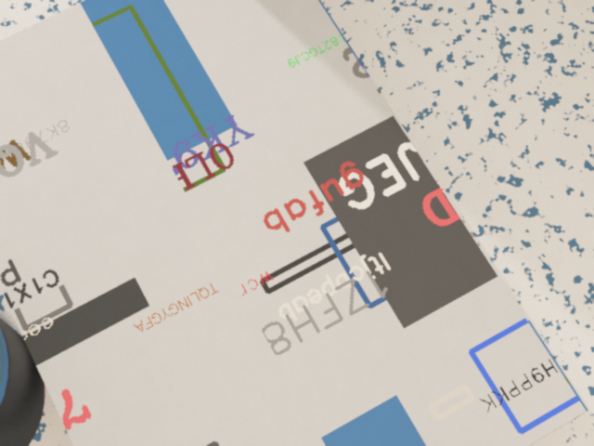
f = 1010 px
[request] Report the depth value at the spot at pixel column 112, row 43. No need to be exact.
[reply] About 370 mm.
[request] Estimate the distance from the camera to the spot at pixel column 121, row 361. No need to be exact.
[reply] About 329 mm.
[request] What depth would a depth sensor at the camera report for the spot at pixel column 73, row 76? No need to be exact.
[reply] About 365 mm.
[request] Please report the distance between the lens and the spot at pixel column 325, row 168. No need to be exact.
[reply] About 351 mm.
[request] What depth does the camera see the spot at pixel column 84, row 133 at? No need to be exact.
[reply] About 358 mm.
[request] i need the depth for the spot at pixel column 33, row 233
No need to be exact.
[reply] About 345 mm.
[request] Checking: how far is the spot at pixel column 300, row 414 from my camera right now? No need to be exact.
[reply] About 322 mm.
